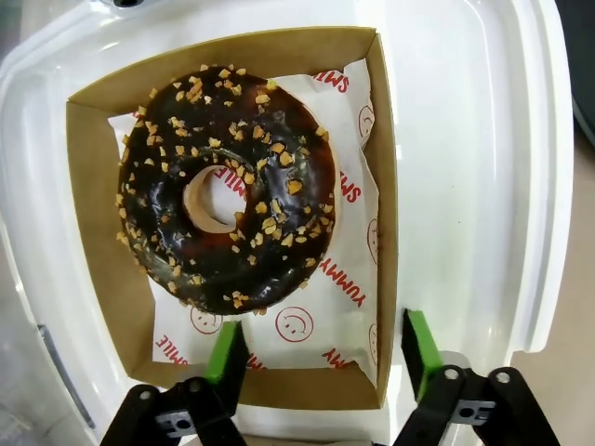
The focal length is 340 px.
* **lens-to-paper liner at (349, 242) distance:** 13.9 cm
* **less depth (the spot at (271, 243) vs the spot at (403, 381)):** The spot at (271, 243)
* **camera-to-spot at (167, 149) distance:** 11.1 cm
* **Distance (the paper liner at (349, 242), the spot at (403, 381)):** 8.4 cm
